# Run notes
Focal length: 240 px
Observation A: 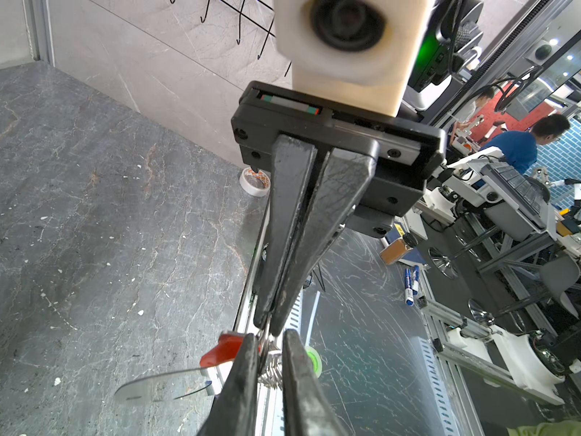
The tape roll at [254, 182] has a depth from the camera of 69.6 cm.
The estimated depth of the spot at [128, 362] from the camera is 33.3 cm.
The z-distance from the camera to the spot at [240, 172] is 71.8 cm.
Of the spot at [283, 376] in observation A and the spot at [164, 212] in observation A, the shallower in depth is the spot at [283, 376] in observation A.
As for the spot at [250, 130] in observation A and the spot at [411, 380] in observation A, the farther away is the spot at [411, 380] in observation A.
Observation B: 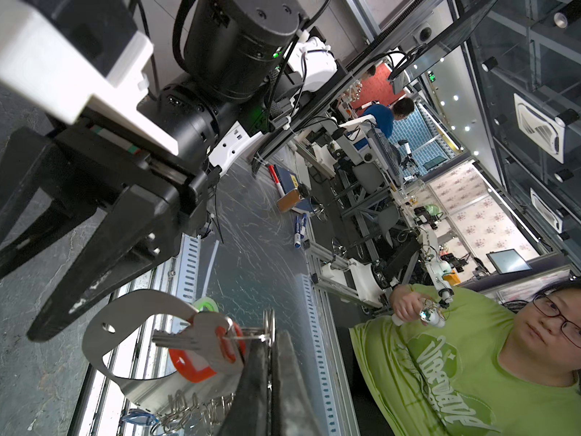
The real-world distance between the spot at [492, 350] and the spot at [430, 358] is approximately 15.7 cm.
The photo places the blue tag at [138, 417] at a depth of 30.3 cm.
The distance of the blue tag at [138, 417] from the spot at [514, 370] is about 88.4 cm.
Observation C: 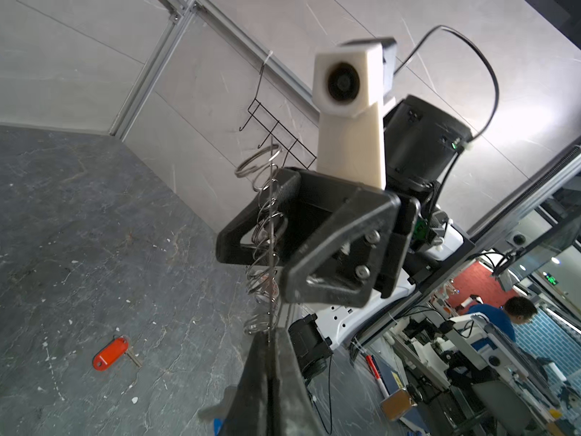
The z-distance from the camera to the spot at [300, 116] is 71.5 cm.
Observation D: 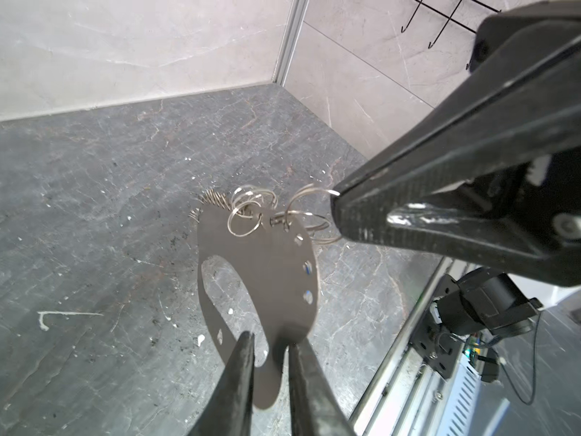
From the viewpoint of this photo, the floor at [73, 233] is 33.7 cm away.
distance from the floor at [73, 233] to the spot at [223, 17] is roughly 58.9 cm
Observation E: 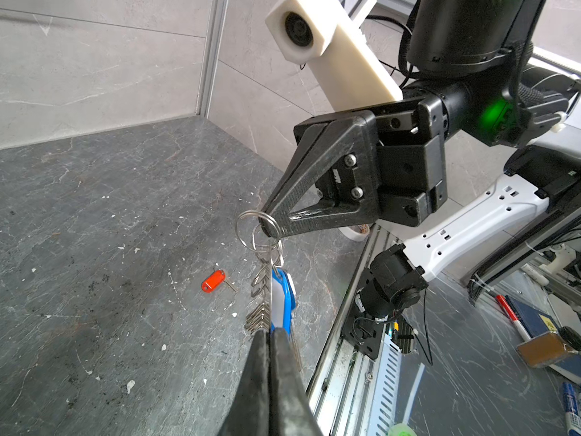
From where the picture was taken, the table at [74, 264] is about 35.6 cm away.
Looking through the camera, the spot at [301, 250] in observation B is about 79.7 cm away.
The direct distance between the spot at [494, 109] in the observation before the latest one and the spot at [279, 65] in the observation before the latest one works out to 92.4 cm.
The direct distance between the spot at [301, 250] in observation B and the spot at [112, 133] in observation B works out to 69.7 cm.
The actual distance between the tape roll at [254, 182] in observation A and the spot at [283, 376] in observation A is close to 64.4 cm.
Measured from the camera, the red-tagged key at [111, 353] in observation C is 33.2 cm away.
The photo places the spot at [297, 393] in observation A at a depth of 6.5 cm.
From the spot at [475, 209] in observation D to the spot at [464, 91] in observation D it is 4.1 cm.
